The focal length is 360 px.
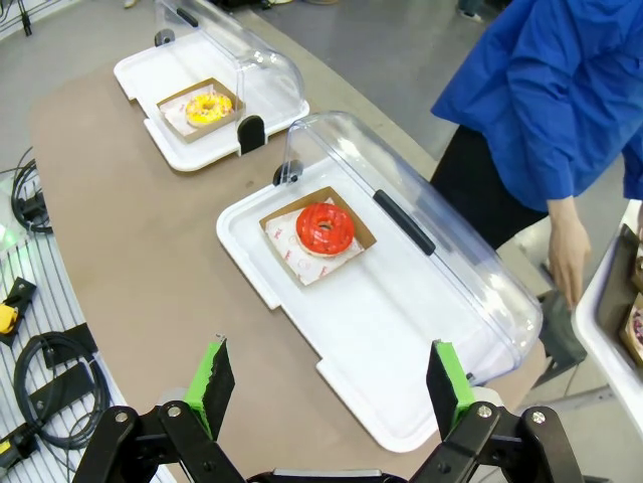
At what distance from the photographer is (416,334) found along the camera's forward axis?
531 mm

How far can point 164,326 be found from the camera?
0.491m

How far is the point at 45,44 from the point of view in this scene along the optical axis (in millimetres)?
2124

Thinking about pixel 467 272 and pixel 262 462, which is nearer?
pixel 467 272

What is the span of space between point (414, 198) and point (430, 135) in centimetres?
189.4

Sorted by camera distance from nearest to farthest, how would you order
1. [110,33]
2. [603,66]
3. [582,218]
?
1. [603,66]
2. [582,218]
3. [110,33]

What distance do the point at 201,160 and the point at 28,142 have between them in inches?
73.21

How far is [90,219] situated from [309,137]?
40.8 centimetres

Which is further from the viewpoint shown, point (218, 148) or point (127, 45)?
point (127, 45)

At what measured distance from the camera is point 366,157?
45.6 centimetres

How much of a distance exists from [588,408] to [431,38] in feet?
10.018

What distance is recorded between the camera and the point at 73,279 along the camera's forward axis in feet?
1.633

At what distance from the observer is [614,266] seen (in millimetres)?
682

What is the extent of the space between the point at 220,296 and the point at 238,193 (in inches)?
7.42

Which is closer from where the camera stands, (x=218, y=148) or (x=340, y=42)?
(x=218, y=148)

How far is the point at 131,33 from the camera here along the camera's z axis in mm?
2211

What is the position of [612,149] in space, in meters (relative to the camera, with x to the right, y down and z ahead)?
(0.488, -0.168, 0.455)

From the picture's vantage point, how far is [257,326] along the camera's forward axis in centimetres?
51.3

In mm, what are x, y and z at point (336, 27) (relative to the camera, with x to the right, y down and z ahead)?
(112, -1798, 2576)

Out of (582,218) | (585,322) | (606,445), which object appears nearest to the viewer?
(585,322)

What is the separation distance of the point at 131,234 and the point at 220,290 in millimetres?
188

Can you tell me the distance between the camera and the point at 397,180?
17.39 inches

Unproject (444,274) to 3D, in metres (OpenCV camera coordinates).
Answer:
(0.134, 0.027, 0.383)
